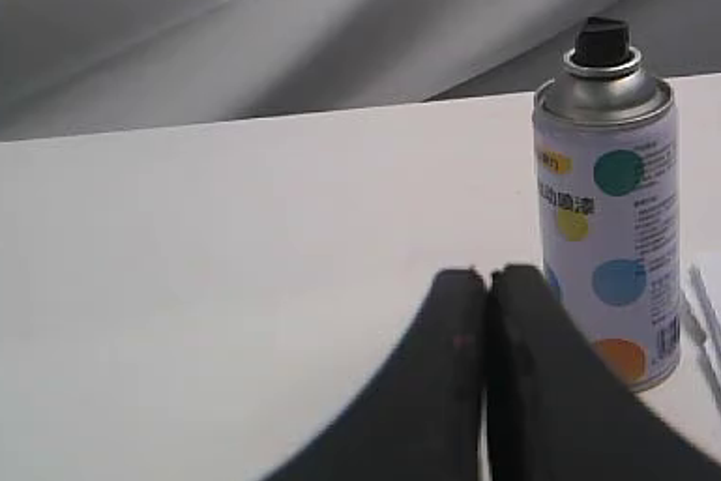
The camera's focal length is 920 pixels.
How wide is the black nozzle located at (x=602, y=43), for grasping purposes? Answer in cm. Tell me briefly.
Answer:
Just about 2.0 cm.
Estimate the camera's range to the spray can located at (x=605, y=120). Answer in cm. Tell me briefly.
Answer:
Around 35.2 cm.
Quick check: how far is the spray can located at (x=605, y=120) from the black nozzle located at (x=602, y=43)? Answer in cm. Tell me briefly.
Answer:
I'd say 3.0 cm.
